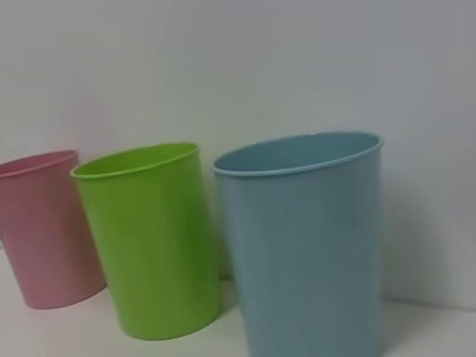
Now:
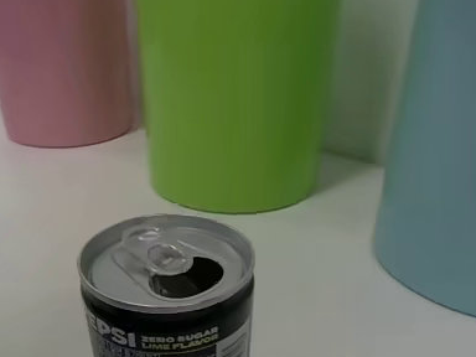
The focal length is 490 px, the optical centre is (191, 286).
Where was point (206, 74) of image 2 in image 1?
[132, 267]
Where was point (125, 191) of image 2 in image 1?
[102, 334]
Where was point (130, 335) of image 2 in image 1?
out of view
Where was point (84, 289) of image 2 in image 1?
out of view
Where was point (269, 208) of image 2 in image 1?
[189, 332]
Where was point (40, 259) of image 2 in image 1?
out of view
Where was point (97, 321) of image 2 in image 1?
out of view
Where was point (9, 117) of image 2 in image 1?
[23, 292]
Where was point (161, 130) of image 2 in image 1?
[115, 297]
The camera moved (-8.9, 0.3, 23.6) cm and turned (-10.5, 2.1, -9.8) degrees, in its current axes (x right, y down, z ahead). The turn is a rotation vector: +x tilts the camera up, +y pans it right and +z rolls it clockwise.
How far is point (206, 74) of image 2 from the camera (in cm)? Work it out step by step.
Match in image 1: (132, 267)
Lens distortion: small
Without the rotation = (132, 267) rotated by (10.5, -2.1, 9.8) degrees = (124, 164)
Shift in y = 164 - 74 = 90 px
Pixels from centre = 164 - 286 = -122 px
Depth = (focal length × move down - pixels from centre × move ahead) / shift = (490 × 0.3 - (-122) × 23.6) / 90 = (147 - (-2879.2)) / 90 = 3026.2 / 90 = 33.6 cm
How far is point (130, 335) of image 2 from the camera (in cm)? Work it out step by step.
Match in image 1: out of view, so can't triangulate
Depth by eye ≈ 13.0 cm
